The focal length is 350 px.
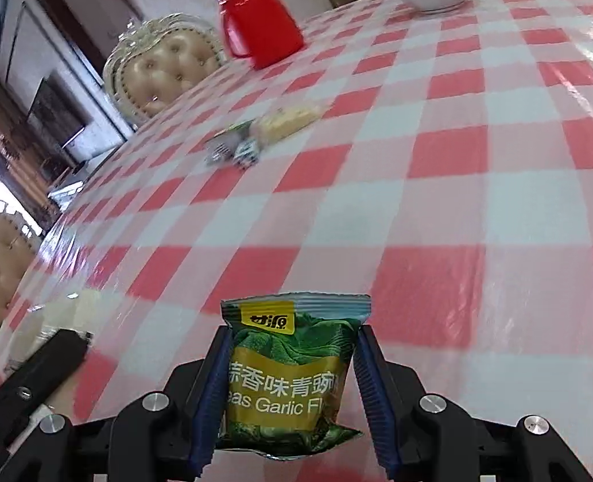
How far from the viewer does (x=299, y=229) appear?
0.760 ft

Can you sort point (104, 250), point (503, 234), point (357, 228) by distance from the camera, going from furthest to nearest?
point (104, 250) → point (357, 228) → point (503, 234)

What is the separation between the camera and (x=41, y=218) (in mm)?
4058

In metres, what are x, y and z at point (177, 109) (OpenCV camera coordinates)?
(-0.295, -0.329, 0.805)

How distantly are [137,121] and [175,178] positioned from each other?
1016 mm

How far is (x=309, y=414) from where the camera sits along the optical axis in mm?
101

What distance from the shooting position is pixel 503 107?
22.0 cm

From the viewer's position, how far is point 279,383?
0.104 metres

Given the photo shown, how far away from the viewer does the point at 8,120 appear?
3.630 m

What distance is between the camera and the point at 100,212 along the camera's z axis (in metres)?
0.513

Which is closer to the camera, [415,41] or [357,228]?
[357,228]

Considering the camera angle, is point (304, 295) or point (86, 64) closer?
point (304, 295)

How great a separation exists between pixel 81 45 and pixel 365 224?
2886 mm

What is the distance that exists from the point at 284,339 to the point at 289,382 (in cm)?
1.4

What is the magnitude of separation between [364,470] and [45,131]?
16.254ft

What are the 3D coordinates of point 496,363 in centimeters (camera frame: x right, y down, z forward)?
(7.8, 4.7, 11.5)

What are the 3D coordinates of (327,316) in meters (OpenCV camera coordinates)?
(0.010, 0.025, 0.115)

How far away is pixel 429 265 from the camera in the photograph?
16.3 centimetres

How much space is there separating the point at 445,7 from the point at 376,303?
542 mm

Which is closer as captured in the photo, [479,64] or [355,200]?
[355,200]

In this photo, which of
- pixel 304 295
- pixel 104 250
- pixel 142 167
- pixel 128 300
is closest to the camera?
pixel 304 295

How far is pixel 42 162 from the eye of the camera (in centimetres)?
407.6

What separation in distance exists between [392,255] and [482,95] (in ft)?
0.575
